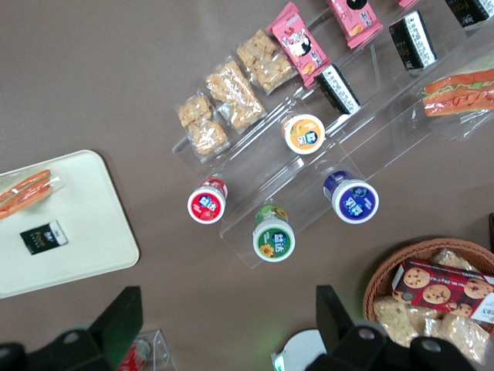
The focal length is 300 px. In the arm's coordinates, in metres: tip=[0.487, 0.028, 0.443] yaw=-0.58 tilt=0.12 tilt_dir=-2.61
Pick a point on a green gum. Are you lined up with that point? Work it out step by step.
Green gum: pixel (274, 237)
Spot straight below the gripper: (258, 159)
Gap right in the image ≈ 0.027 m
Gap up in the image ≈ -0.067 m
Image right, in the arm's axes = (cos(yaw), sin(yaw)) = (cos(-0.58), sin(-0.58)) = (0.836, -0.548)
Image up, in the arm's axes = (-sin(yaw), cos(yaw)) = (0.548, 0.836)
Move = gap right × image right + gap up × image up = 0.027 × (0.836, -0.548) + (-0.067) × (0.548, 0.836) = (-0.014, -0.071) m
Target = tip + move = (0.487, 0.028) + (-0.014, -0.071) = (0.473, -0.043) m
Length of the move = √((-0.014)² + (-0.071)²) = 0.072 m
Lined up (within 0.02 m)? 0.072 ≥ 0.02, so no
